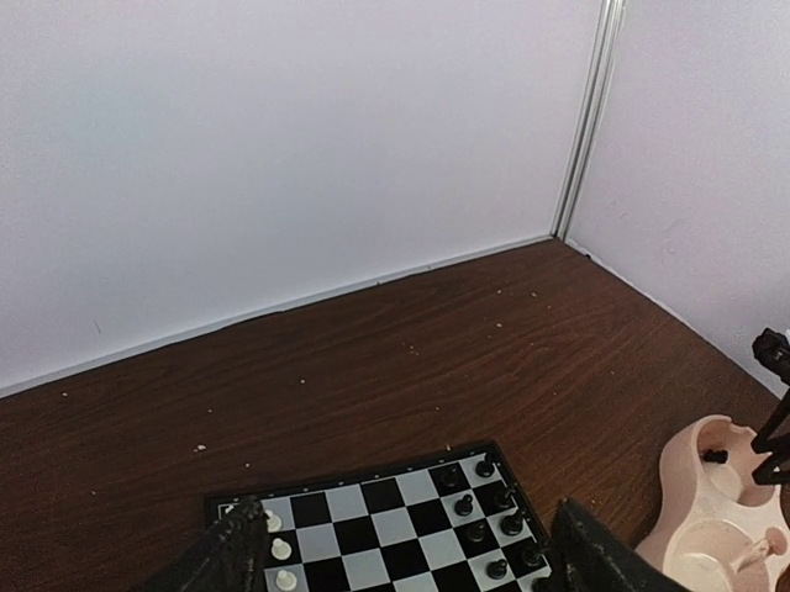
| in-plane offset from the gripper axis to the board at [383, 529] | 2 cm left, 21 cm down. |
| the board at [383, 529] forward distance from tips along the tool axis | 15 cm. |
| the black chessman at [462, 506] forward separation from the gripper tips along the tool axis | 17 cm. |
| the black chessman at [462, 506] horizontal side vs hand | Right. |
